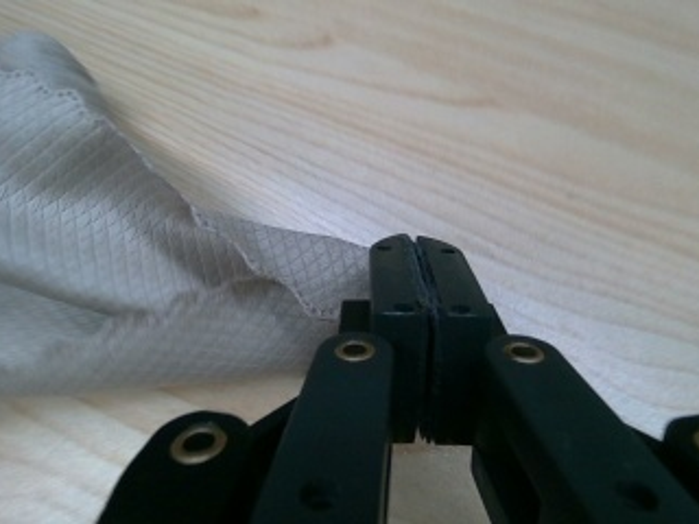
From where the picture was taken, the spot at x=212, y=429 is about 6 cm away.
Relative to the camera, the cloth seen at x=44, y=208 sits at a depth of 10 cm.
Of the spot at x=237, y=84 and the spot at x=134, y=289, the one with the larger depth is the spot at x=237, y=84.
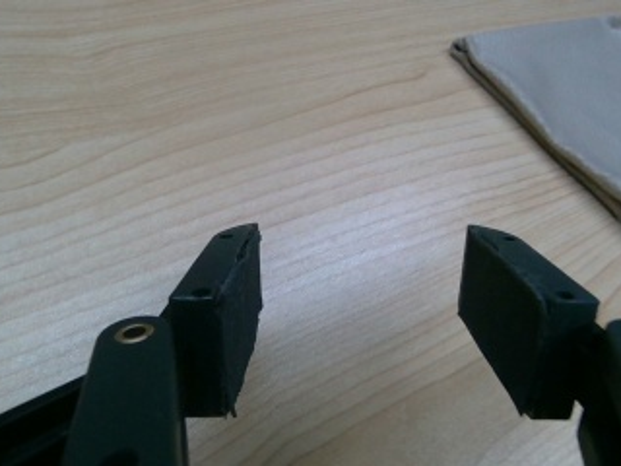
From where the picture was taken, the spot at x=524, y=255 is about 8 cm away.
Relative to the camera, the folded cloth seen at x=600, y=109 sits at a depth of 20 cm.
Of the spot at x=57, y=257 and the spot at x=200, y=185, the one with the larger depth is the spot at x=200, y=185.
